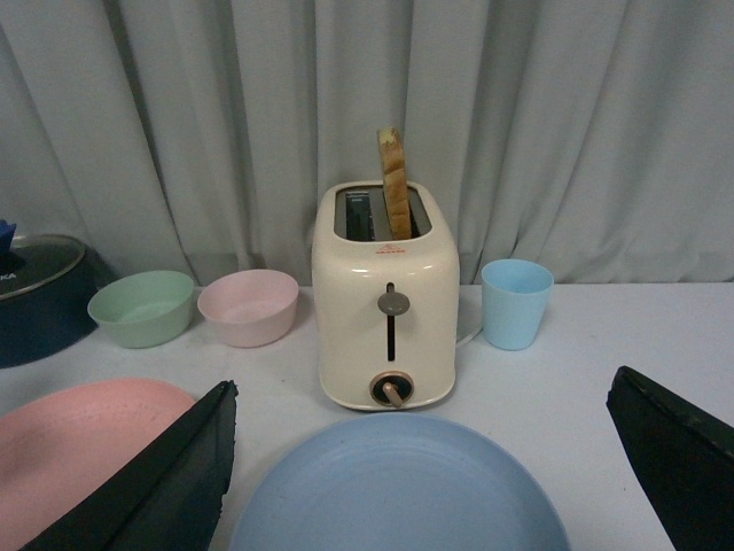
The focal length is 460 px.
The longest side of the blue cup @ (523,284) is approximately 0.10 m.
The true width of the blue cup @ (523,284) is 0.06 m.
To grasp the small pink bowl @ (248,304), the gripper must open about 0.11 m.
